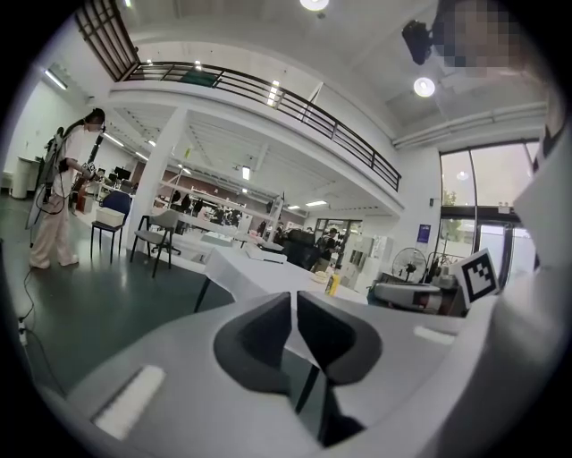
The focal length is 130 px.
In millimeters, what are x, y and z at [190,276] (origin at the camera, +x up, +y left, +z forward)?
(-724, 1429, 1620)

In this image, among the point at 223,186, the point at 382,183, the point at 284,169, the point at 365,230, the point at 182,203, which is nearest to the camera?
the point at 182,203

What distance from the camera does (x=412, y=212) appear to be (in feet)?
9.19

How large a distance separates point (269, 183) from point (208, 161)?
7.963ft

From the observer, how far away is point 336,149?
215.9cm

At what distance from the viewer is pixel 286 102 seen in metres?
2.12

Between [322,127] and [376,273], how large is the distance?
3.66 m

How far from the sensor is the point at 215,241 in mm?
2792

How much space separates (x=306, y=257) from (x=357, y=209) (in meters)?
4.13

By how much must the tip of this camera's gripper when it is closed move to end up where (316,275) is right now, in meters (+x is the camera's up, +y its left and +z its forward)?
(-0.320, -0.200, 0.866)

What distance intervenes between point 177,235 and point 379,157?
16.476 ft

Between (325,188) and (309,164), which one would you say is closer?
(309,164)

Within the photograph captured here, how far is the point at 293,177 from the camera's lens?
391.9cm

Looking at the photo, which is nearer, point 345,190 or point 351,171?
point 351,171

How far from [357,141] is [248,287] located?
3678 mm

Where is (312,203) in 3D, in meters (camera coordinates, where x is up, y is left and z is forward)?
(0.853, -0.828, 4.771)

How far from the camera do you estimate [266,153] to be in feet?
9.58

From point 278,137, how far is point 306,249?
1783 mm

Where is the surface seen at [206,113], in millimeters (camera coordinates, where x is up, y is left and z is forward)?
(1777, 1301, 1507)

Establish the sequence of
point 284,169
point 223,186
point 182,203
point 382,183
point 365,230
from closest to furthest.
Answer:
1. point 182,203
2. point 382,183
3. point 284,169
4. point 365,230
5. point 223,186

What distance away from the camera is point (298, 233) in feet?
5.34

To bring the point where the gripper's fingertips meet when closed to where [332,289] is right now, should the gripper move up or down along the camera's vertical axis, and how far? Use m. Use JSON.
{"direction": "down", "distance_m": 0.299}

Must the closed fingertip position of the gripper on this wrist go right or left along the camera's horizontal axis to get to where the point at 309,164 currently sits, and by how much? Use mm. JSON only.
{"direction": "right", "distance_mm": 444}

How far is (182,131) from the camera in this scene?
1592mm

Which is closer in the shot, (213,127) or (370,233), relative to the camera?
(213,127)

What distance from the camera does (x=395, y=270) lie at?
110.85 inches

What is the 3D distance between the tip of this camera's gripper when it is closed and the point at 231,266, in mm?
816
